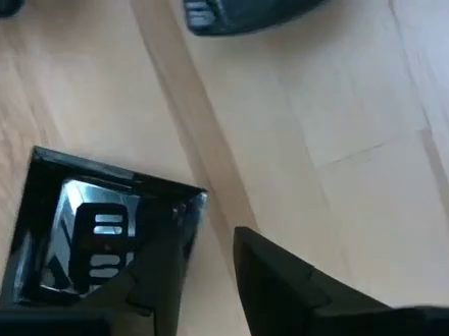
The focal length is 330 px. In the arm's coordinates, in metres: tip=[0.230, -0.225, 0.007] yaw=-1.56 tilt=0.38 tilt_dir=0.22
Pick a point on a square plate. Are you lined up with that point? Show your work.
Square plate: at (91, 234)
Going straight down, the gripper lands at: (210, 236)
Error right in the image ≈ -0.045 m
Error up in the image ≈ 0.001 m
Image right, in the arm's axes = (cos(yaw), sin(yaw)) = (cos(-1.56), sin(-1.56)) = (0.011, -1.000)
Image up, in the arm's axes = (-sin(yaw), cos(yaw)) = (1.000, 0.011)
Move = error right × image right + error up × image up = -0.045 × (0.011, -1.000) + 0.001 × (1.000, 0.011) = (0.001, 0.045) m
New position = tip + move = (0.230, -0.225) + (0.001, 0.045) = (0.231, -0.180) m
Distance to move = √(0.001² + 0.045²) = 0.045 m
Lined up (within 0.02 m)? 0.045 ≥ 0.02, so no
